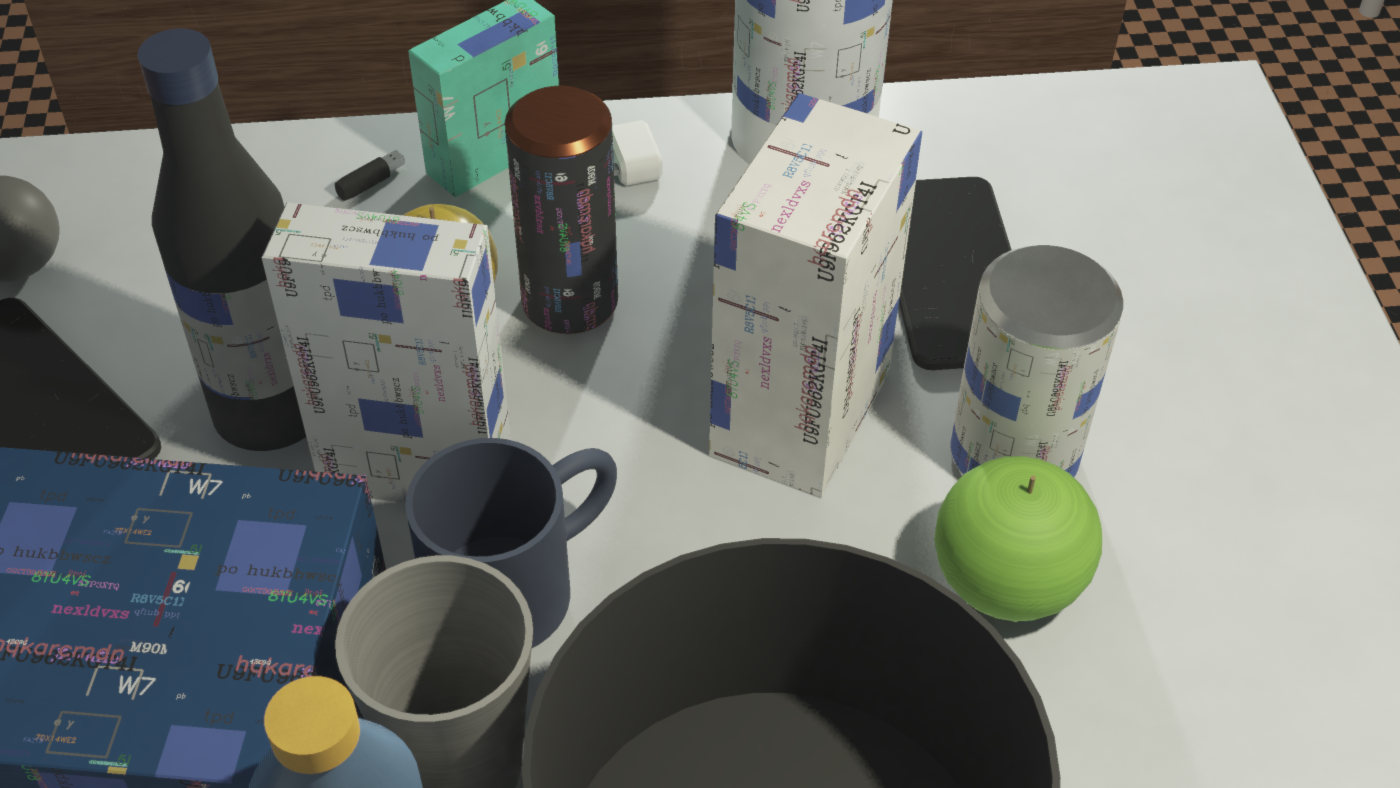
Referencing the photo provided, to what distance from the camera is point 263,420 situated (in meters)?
0.874

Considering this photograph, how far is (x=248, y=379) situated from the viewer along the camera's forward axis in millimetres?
850

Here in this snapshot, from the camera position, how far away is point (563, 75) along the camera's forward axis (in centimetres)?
137.0

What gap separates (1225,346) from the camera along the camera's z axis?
0.946 meters

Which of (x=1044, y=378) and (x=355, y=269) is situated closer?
(x=355, y=269)

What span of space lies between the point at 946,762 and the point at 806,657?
76mm

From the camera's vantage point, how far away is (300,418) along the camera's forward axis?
886 mm

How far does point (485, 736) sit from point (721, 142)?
46.8 cm

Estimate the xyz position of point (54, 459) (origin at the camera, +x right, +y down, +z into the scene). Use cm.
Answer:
(-28.3, 2.9, 76.6)

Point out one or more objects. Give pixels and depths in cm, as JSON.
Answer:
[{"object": "bottle", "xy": [218, 246], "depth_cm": 78.5}, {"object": "can", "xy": [563, 207], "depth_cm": 87.2}]

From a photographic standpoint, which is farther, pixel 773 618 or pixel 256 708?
pixel 773 618

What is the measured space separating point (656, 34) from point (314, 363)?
0.627 metres

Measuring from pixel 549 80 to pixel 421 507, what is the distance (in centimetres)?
32.1

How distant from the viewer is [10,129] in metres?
2.256

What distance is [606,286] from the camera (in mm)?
930

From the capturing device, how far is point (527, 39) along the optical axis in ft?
3.214

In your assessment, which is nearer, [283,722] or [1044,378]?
[283,722]

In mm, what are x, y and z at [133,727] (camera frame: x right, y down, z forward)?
(-220, 130, 680)
